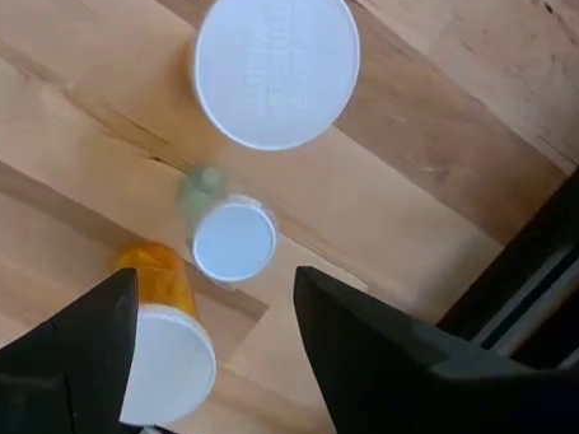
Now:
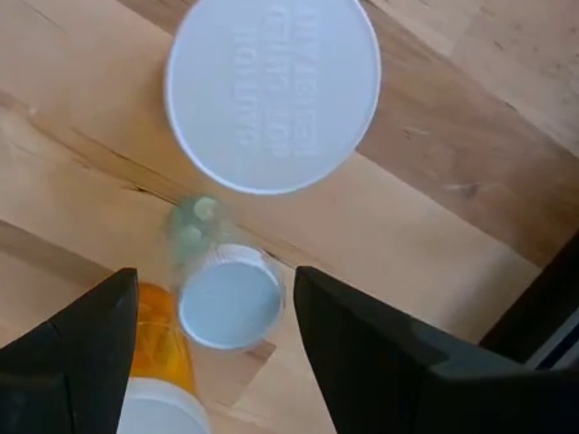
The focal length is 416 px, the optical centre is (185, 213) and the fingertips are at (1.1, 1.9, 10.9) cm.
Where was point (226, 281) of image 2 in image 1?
[232, 221]
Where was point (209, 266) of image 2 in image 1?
[218, 210]
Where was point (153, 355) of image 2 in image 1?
[166, 291]
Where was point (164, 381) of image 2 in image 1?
[177, 309]
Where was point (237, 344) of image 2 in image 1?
[239, 277]
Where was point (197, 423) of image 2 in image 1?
[206, 347]
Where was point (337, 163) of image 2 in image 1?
[323, 129]
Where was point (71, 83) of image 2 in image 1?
[104, 63]
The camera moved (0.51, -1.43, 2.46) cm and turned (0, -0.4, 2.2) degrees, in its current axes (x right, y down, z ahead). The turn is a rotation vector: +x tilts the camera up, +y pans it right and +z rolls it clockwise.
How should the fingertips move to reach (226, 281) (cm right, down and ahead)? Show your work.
In image 1: (232, 221)
Lens distortion: small
Without the rotation = (232, 221) rotated by (0, 0.4, -2.2) degrees = (235, 219)
Disparity in y = 219 - 281 = -62 px
Pixels from centre = 219 - 213 = 6 px
Depth = (focal length * move down - pixels from centre * move ahead) / disparity = (416 * (-1.43) - 6 * 2.46) / (-62) = (-594.88 - 14.76) / (-62) = -609.64 / (-62) = 9.8 cm
Right of the camera = (x - centre x) * depth / focal length = (226 - 185) * 9.8 / 416 = 1.0 cm
Down from the camera = (y - centre y) * depth / focal length = (281 - 213) * 9.8 / 416 = 1.6 cm
From the fingertips = (right, down, depth) - fingertips = (1.0, 1.6, 9.8) - (1.1, 1.9, 10.9) = (-0.1, -0.3, -1.1) cm
Between the fingers? yes
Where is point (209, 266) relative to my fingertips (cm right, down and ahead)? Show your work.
In image 1: (218, 210)
Lens distortion: small
Without the rotation = (218, 210) rotated by (0, 0.4, -2.2) degrees = (221, 209)
Disparity in y = 209 - 266 = -57 px
Pixels from centre = 209 - 213 = -4 px
Depth = (focal length * move down - pixels from centre * move ahead) / disparity = (416 * (-1.43) - (-4) * 2.46) / (-57) = (-594.88 - (-9.84)) / (-57) = -585.04 / (-57) = 10.3 cm
Right of the camera = (x - centre x) * depth / focal length = (209 - 185) * 10.3 / 416 = 0.6 cm
Down from the camera = (y - centre y) * depth / focal length = (266 - 213) * 10.3 / 416 = 1.3 cm
From the fingertips = (right, down, depth) - fingertips = (0.6, 1.3, 10.3) - (1.1, 1.9, 10.9) = (-0.5, -0.6, -0.6) cm
Between the fingers? yes
